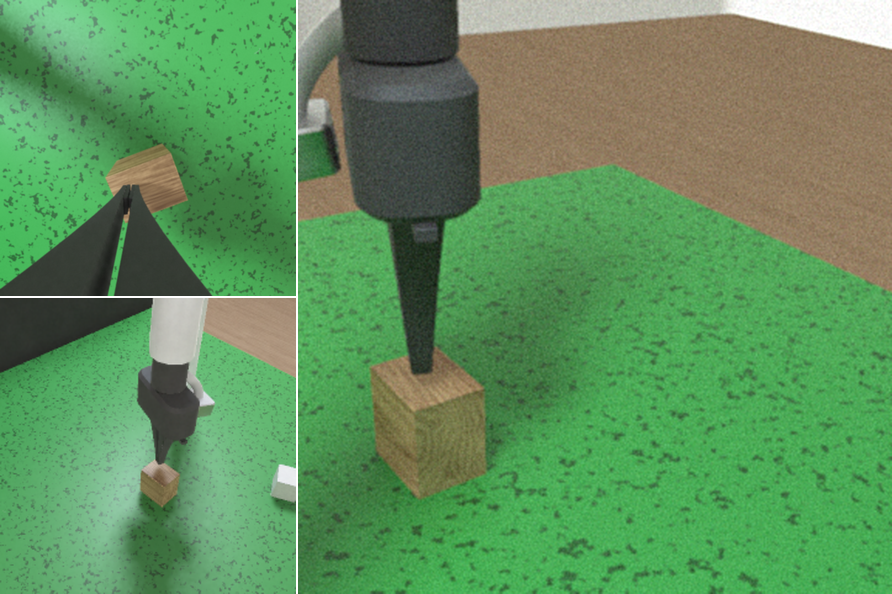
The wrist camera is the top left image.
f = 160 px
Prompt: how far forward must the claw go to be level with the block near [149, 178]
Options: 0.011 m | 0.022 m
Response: 0.011 m

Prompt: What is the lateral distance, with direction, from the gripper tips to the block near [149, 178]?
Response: right by 0.013 m

